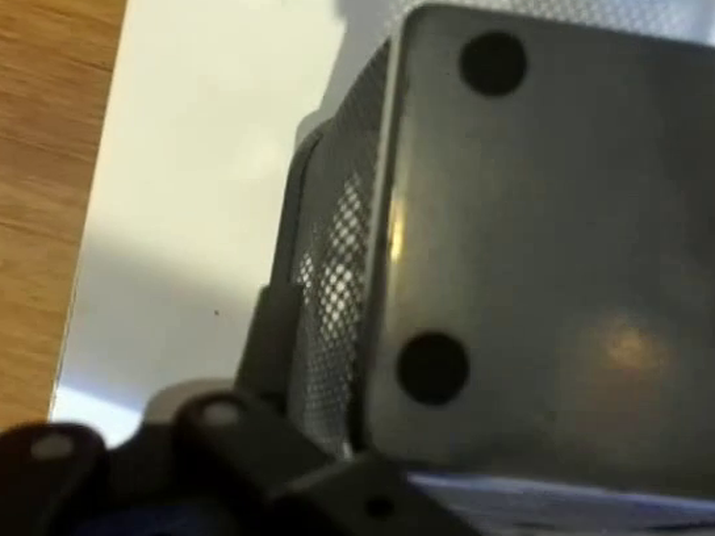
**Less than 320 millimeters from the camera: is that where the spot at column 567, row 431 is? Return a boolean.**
True

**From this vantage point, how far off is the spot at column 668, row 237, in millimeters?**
It's 137 millimeters away.

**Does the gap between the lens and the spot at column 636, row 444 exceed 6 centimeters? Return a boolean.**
True

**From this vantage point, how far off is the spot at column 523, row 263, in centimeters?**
Depth: 13.5 centimeters.

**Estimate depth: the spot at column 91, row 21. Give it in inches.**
43.6 inches, roughly.

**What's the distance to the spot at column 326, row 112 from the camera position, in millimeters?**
254 millimeters.

